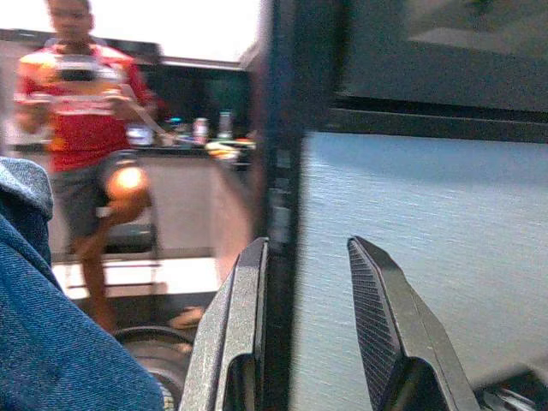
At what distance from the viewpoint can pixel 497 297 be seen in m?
0.408

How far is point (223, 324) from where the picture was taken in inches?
2.86

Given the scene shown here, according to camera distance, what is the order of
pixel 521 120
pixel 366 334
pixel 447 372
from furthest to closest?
pixel 521 120 → pixel 366 334 → pixel 447 372

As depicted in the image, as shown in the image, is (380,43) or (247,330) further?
(380,43)

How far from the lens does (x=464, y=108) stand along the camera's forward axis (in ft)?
1.156

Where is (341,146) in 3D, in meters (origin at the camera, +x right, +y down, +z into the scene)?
(0.058, -0.049, 0.318)

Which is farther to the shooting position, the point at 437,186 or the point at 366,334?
the point at 437,186

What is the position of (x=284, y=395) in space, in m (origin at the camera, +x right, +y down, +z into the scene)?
(0.007, 0.197, 0.350)

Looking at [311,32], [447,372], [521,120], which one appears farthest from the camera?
[521,120]

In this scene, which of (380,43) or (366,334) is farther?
(380,43)

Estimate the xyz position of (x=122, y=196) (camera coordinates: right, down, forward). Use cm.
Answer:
(-52.3, -1.4, 116.3)

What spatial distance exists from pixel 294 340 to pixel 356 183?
16.4 centimetres

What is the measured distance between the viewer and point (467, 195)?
1.211 feet

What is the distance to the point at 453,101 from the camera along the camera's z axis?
34.5 centimetres

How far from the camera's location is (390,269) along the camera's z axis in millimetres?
88

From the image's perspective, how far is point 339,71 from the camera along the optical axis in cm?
30.8

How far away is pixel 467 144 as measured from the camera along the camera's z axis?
0.358 meters

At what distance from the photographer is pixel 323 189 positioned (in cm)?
32.1

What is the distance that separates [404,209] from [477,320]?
177mm

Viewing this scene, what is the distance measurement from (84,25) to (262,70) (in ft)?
4.074

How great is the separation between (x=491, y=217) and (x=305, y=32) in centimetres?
28.2

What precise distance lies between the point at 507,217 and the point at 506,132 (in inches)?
3.74

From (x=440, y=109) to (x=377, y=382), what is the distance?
32.9 cm
